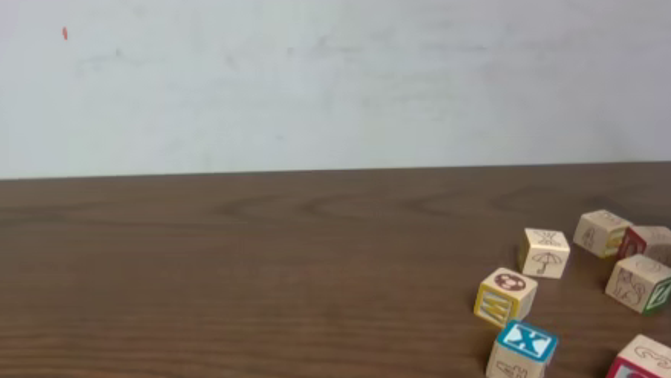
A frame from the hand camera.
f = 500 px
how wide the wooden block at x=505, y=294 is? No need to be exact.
About 0.04 m across.
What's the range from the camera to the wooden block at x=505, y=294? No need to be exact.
0.35 m or so.
